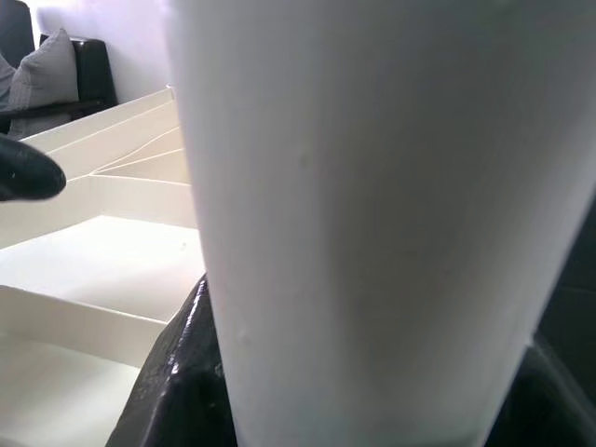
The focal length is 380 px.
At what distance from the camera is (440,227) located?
0.158 feet

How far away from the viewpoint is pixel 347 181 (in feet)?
0.154

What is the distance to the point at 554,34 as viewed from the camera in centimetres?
4.0

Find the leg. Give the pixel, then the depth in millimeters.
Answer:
(372, 215), 48 millimeters

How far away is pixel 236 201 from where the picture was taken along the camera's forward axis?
0.054m

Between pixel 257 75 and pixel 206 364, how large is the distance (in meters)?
0.044

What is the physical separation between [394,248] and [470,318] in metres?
0.017

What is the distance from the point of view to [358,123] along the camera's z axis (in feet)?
0.144

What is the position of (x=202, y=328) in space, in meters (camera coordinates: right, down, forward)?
(-0.016, 0.018, 0.062)

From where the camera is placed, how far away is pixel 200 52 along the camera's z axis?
1.90 inches

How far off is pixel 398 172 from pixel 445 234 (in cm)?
1.1

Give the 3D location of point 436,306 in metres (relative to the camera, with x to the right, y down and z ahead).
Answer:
(0.019, 0.013, 0.053)

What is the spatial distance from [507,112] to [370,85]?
0.053ft

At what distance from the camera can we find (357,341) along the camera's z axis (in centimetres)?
5.6

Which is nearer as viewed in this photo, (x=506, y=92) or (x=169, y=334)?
(x=506, y=92)

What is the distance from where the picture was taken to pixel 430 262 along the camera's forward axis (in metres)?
0.050
